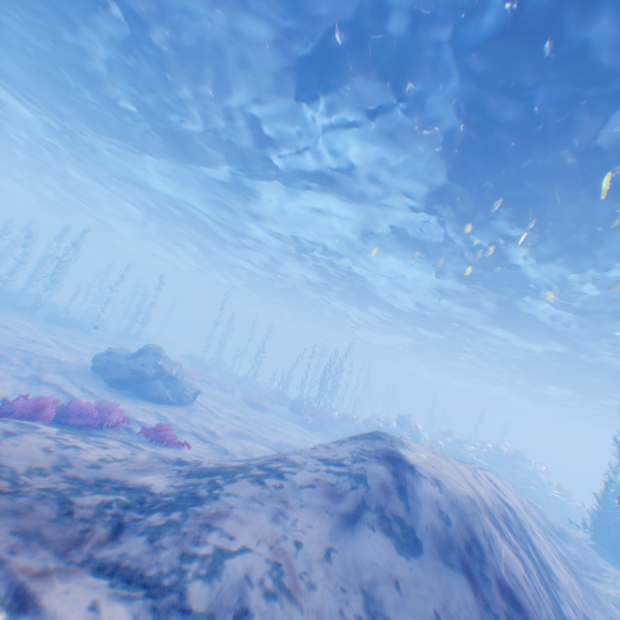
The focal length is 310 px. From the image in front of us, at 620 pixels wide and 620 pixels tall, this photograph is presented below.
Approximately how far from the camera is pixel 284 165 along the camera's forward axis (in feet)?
50.1

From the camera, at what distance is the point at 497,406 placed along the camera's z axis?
69.6 meters

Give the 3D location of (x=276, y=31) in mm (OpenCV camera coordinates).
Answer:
(-992, -8268, 9203)

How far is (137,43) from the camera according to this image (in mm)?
11617

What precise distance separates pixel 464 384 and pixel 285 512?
62.6 metres

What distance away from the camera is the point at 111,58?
1289 centimetres

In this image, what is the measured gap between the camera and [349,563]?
10.6ft

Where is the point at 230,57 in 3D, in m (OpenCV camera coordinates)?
(-2.75, -8.68, 10.66)

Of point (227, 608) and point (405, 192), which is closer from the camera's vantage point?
point (227, 608)

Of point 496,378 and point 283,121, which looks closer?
point 283,121

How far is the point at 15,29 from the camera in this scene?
13.5m

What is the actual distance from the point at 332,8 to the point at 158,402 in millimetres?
15665

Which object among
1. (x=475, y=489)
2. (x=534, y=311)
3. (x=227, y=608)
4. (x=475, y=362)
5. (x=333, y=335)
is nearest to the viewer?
(x=227, y=608)

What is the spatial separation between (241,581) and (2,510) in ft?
7.10

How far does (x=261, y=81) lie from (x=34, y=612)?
537 inches

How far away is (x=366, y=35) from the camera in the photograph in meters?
8.37

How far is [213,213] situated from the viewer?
25.0 m

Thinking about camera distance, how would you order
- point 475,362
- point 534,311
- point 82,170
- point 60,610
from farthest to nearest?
point 475,362 > point 82,170 > point 534,311 > point 60,610

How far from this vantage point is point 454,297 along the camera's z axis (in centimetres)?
2247

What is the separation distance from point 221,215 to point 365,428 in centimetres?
2096

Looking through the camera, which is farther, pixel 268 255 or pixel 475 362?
pixel 475 362

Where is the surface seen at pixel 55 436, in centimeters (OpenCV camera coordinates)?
(-399, 198, 486)

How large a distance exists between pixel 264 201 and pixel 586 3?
1590 centimetres
